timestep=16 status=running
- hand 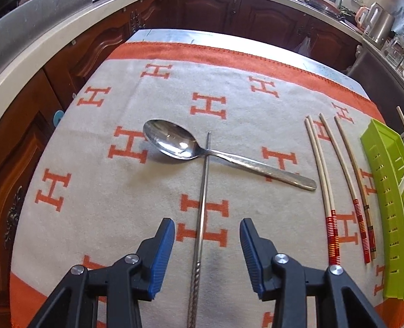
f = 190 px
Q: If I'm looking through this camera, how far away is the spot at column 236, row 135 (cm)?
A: 22.0 cm
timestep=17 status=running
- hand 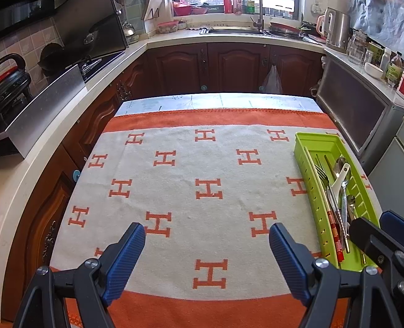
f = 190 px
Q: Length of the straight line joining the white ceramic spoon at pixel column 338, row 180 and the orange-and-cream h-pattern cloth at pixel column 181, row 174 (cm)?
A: 30.8 cm
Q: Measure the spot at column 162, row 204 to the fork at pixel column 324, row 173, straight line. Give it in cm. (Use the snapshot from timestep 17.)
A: 30.7 cm
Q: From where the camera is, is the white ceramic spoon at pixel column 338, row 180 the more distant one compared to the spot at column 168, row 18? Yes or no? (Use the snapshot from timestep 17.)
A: no
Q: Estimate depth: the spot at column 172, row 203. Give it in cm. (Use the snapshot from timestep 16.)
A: 17.3 cm
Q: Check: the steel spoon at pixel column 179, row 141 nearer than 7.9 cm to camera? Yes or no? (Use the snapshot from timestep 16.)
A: no
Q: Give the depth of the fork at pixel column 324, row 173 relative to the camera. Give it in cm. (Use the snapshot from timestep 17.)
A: 31.0 cm
